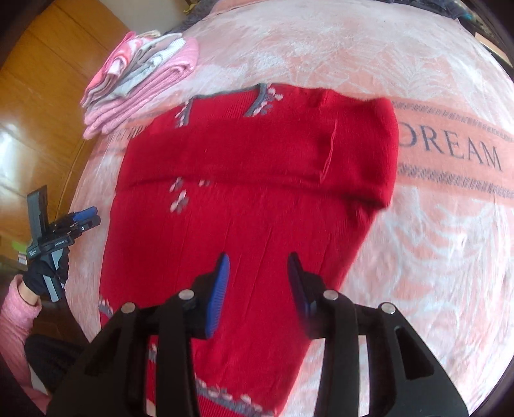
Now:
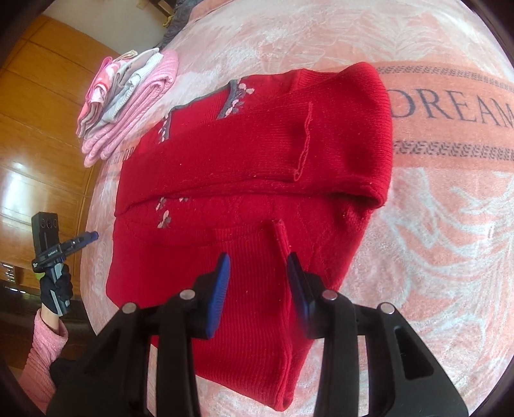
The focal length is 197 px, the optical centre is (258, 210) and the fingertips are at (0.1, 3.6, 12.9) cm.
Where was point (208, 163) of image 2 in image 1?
[236, 154]
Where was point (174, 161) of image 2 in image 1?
[197, 147]
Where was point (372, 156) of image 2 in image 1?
[382, 173]
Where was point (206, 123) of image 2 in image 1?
[232, 118]
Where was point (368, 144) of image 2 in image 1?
[380, 163]
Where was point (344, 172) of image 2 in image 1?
[360, 181]
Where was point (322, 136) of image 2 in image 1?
[344, 150]
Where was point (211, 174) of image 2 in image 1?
[241, 163]
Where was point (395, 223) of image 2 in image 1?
[392, 224]
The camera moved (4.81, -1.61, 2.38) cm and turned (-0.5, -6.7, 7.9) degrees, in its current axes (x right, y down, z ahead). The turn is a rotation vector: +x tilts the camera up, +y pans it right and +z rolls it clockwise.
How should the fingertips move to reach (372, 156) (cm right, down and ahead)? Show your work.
In image 1: (382, 173)
Lens distortion: too large to triangulate
Depth by eye ≈ 12.1 cm
Right of the camera ≈ 8.2 cm
Down from the camera ≈ -3.9 cm
From the fingertips = (right, down, depth) − fingertips = (8.2, -3.9, 12.1) − (0.1, 3.6, 12.9) = (8.1, -7.5, -0.8) cm
Between the fingers? no
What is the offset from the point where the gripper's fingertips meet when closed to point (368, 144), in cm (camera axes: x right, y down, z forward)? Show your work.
In image 1: (380, 163)
Lens distortion: too large to triangulate
Depth by eye ≈ 12.5 cm
Right of the camera ≈ 8.3 cm
Down from the camera ≈ -4.9 cm
From the fingertips = (right, down, depth) − fingertips = (8.3, -4.9, 12.5) − (0.1, 3.6, 12.9) = (8.2, -8.5, -0.4) cm
Between the fingers? no
